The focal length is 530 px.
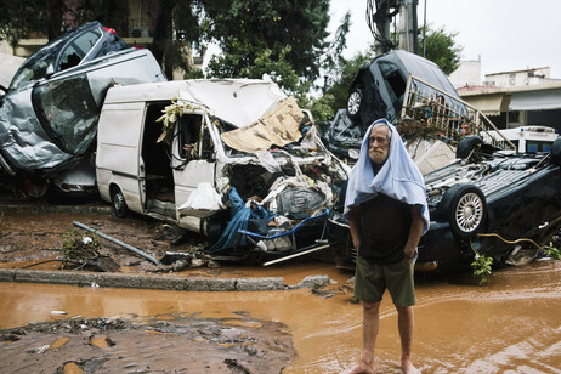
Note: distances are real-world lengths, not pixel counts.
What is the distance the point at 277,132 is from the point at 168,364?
16.7 ft

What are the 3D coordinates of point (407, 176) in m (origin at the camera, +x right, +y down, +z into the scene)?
(0.85, -0.07, 3.54)

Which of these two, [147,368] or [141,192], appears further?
[141,192]

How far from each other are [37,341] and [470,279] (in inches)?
181

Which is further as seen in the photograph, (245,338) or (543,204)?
(543,204)

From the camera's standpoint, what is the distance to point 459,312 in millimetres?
5051

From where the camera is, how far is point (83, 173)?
448 inches

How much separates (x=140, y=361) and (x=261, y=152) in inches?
166

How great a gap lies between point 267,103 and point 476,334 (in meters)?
5.41

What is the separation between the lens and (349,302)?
5.51 meters

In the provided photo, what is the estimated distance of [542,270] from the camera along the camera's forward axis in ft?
21.6

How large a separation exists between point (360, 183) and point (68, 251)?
15.9 ft

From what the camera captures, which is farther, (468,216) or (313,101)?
(313,101)

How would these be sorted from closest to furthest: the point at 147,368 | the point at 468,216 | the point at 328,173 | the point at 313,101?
the point at 147,368
the point at 468,216
the point at 328,173
the point at 313,101

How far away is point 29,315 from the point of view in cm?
529

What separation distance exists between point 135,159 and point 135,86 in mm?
1396

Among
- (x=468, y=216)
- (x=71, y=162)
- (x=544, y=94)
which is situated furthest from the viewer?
(x=544, y=94)

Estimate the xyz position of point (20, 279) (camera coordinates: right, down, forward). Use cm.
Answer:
(-319, 114, 655)

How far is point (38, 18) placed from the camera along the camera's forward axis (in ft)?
54.1

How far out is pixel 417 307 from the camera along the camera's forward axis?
522cm

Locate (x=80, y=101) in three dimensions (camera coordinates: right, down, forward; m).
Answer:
(-4.09, -1.76, 10.90)

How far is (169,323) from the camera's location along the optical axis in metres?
4.77

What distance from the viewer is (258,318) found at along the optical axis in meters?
5.11
